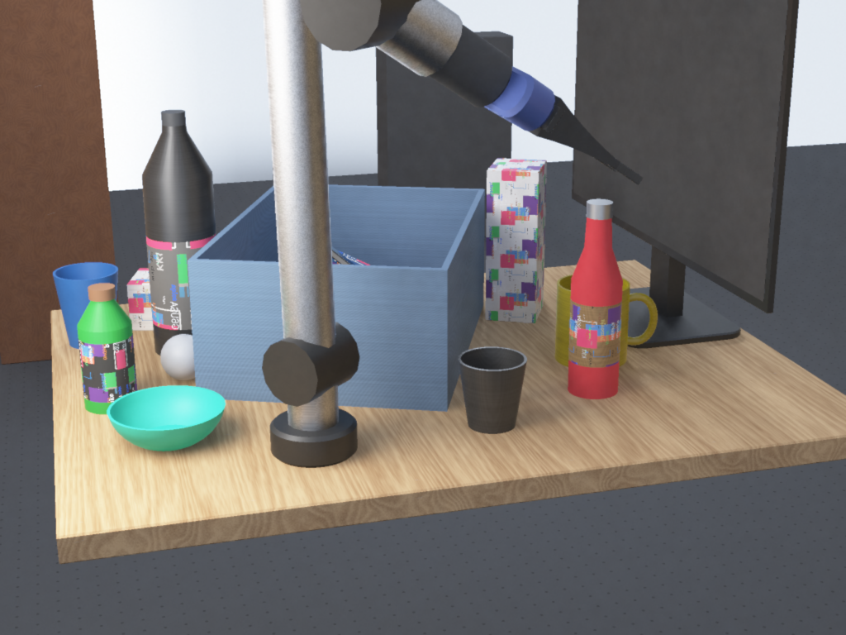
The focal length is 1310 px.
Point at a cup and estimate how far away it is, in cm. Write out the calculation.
Location: (491, 387)
Edge pixels: (492, 346), (492, 433)
Size in pixels = 433 − 346 = 87 px
Physical size ≈ 10.2 cm
Distance = focal length × physical size / size in pixels = 1310 × 10.2 / 87 = 153.6 cm
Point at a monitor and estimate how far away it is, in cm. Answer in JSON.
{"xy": [690, 145], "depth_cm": 166.0}
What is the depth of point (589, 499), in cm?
304.1
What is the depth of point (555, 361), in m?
1.664
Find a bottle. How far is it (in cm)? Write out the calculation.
Location: (175, 223)
Edge pixels: (172, 109), (188, 334)
Size in pixels = √((188 − 172)² + (334 − 109)²) = 226 px
Physical size ≈ 28.3 cm
Distance = focal length × physical size / size in pixels = 1310 × 28.3 / 226 = 164.0 cm
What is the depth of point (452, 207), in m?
1.839
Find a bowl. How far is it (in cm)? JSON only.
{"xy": [166, 415], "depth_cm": 147.5}
